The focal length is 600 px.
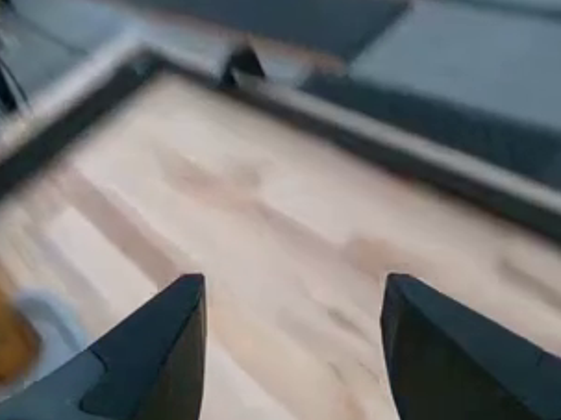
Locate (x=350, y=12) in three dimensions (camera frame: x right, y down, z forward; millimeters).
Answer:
(311, -889, 2708)

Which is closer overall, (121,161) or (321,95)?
(121,161)

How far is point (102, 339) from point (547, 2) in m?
2.545

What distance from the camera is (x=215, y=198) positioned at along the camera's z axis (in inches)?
25.03

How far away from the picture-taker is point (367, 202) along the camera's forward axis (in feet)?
1.849

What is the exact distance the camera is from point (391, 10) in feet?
8.550

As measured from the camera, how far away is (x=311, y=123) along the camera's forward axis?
0.655 m

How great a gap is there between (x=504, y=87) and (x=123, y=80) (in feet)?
4.995

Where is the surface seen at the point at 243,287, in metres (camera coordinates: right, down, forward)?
(-0.034, 0.070, 0.540)

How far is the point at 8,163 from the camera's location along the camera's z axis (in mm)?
804

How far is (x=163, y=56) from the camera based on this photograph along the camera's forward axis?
0.859m

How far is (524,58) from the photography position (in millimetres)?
2092

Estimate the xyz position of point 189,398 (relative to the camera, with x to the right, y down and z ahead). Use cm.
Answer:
(-1.5, 3.1, 9.6)

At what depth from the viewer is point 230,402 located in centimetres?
46.6

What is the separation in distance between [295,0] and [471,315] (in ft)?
10.032

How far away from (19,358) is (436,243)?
1.270 feet

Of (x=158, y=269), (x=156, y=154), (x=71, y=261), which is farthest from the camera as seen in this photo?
(x=156, y=154)

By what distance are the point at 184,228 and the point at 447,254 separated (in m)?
0.265

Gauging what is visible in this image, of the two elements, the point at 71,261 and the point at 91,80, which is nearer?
the point at 71,261

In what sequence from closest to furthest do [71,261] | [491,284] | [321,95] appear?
[491,284] → [71,261] → [321,95]

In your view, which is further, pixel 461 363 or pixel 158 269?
pixel 158 269

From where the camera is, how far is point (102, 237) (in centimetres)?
65.3

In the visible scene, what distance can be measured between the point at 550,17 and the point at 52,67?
2595mm
